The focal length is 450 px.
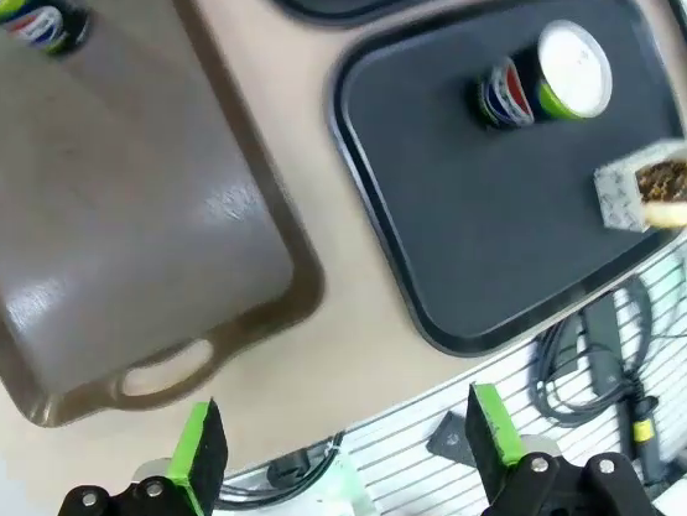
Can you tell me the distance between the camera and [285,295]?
330 millimetres

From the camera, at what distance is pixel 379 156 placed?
12.88 inches

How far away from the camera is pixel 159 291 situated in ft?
1.04

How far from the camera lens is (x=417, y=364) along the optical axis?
14.21 inches

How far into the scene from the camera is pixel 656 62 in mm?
346

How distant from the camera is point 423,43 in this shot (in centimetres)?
31.7

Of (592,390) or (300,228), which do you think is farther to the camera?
(592,390)

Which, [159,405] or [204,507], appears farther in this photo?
[159,405]

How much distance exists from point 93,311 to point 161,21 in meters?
0.23

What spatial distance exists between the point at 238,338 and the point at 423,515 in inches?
17.20

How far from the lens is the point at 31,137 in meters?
0.28

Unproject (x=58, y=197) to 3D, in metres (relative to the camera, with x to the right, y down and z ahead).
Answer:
(-0.219, -0.050, 0.295)

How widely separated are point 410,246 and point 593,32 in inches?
10.68

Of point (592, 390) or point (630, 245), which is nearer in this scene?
point (630, 245)

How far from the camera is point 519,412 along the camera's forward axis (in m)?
0.56

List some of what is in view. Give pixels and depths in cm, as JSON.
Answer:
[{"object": "brown tray", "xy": [102, 224], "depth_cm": 30.4}]

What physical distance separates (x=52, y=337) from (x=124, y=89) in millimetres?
206

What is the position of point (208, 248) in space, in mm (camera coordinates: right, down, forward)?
(-99, -8, 319)
